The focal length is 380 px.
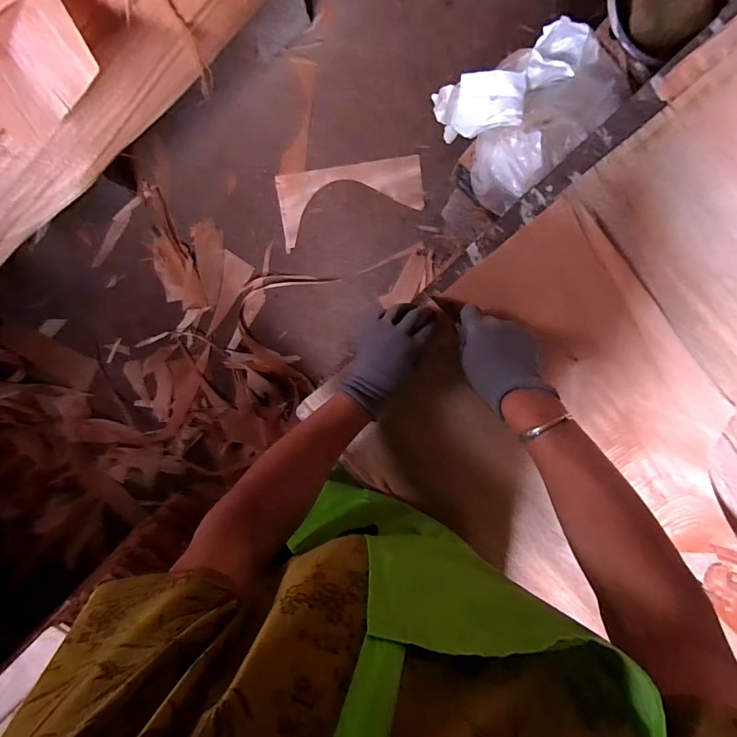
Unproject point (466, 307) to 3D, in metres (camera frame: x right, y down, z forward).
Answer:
(0.120, -0.075, 0.472)

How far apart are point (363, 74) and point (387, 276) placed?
63.8 cm

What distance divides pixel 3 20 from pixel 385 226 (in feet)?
2.980

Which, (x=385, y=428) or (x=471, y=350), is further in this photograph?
(x=385, y=428)

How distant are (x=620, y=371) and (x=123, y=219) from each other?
142.8 cm

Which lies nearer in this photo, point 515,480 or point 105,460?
point 515,480

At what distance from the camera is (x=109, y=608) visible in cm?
25.9

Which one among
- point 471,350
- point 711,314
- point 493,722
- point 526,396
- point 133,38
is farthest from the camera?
point 133,38

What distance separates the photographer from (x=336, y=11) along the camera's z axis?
1.169 metres

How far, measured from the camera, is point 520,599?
29.0 cm

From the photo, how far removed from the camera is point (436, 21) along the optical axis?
1.199m

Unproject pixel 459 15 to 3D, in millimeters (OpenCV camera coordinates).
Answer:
(285, -1109, 1205)

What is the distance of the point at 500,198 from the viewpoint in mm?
571

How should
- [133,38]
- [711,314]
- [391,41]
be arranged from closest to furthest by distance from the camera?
1. [711,314]
2. [133,38]
3. [391,41]

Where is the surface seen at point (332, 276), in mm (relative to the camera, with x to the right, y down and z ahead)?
(-119, -306, 1273)

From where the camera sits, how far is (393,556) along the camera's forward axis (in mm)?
295

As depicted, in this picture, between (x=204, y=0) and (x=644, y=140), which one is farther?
(x=204, y=0)

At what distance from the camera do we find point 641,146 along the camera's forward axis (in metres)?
0.463

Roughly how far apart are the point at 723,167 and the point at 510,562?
57.4 cm

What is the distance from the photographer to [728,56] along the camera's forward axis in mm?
452

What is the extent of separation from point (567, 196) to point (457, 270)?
6.38 inches

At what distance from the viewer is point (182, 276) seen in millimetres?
1257

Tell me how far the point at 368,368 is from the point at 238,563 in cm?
24.7
